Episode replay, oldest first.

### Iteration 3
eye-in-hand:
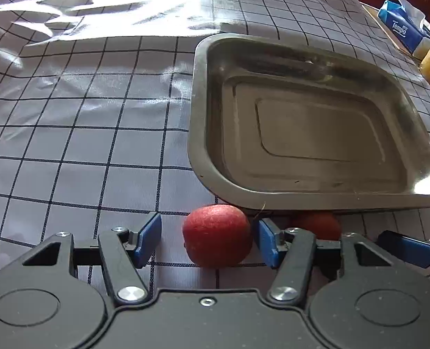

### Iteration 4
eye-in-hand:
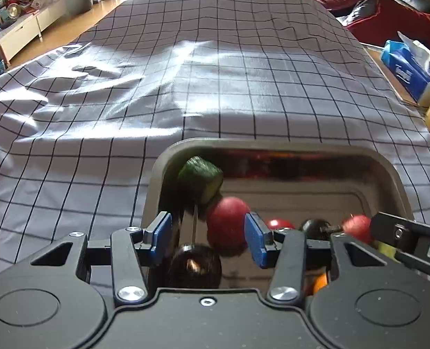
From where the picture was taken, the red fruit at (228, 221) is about 20.3 centimetres away.
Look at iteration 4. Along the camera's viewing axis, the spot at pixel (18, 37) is 191.4 centimetres out.
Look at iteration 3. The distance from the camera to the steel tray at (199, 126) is 17.1 centimetres.
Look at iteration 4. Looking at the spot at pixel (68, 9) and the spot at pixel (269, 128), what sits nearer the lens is the spot at pixel (269, 128).
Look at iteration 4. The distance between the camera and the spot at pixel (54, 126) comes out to 30.7 centimetres.
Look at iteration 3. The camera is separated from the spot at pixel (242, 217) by 14.1 centimetres.
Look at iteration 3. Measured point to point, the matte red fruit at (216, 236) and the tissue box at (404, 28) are 56.9 centimetres apart.
